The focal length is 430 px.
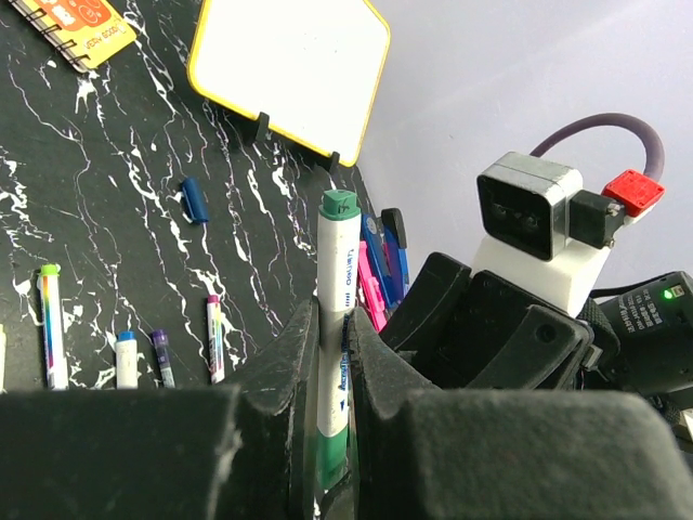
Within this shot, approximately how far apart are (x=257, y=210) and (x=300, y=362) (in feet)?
1.27

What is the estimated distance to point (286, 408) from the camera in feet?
0.21

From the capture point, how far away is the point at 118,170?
33.3cm

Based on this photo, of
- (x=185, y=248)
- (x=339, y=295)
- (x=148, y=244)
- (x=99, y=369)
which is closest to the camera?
(x=339, y=295)

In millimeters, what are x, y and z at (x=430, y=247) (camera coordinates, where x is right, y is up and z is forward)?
(158, 26, 732)

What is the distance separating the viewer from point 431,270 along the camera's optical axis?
21.5 cm

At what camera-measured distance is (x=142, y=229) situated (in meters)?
0.34

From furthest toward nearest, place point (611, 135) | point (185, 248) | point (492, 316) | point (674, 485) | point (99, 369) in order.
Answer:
1. point (611, 135)
2. point (185, 248)
3. point (99, 369)
4. point (492, 316)
5. point (674, 485)

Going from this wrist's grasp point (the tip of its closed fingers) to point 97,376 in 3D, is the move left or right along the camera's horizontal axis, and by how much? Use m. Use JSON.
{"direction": "left", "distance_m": 0.155}

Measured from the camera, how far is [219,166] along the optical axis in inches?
17.06

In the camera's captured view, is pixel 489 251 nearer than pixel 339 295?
No

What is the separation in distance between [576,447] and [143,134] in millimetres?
402

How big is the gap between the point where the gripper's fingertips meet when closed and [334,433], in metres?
0.05

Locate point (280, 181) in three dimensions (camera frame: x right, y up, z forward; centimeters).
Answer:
(-7.0, 9.9, 51.8)

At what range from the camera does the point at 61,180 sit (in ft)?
0.96

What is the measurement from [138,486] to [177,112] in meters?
0.43

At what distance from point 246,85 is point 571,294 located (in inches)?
14.85

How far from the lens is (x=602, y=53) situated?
1.912 feet

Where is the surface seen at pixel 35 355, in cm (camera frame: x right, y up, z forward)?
(-17.9, -5.5, 24.8)

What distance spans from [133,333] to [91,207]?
96 mm

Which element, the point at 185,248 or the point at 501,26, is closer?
the point at 185,248

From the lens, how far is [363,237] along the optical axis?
0.65 metres

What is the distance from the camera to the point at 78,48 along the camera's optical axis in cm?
32.3

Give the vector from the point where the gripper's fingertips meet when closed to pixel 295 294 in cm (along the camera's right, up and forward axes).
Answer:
(-4.7, -1.6, 32.4)

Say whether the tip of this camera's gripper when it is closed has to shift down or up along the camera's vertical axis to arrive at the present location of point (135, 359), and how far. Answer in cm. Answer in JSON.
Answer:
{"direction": "down", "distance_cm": 4.8}

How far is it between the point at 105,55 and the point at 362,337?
0.36 m

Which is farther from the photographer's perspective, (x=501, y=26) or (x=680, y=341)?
(x=501, y=26)
